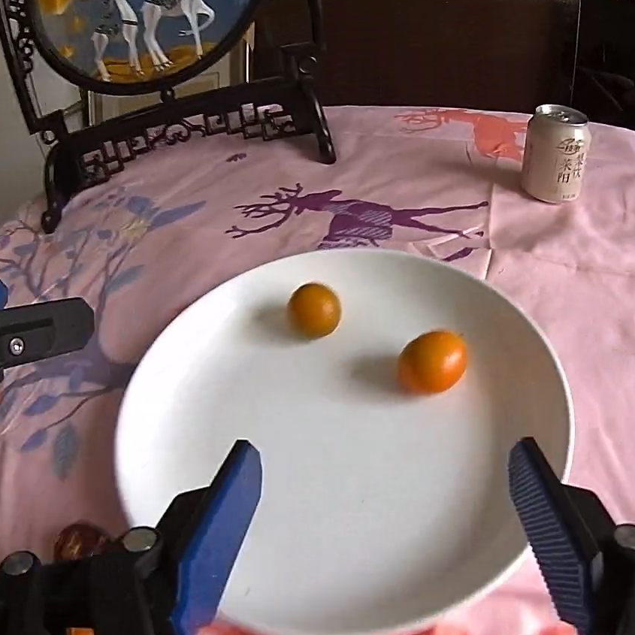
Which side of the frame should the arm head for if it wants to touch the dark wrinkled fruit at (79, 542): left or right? left
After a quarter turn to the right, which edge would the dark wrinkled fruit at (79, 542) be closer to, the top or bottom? top
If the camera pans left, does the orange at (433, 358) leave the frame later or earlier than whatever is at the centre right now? earlier
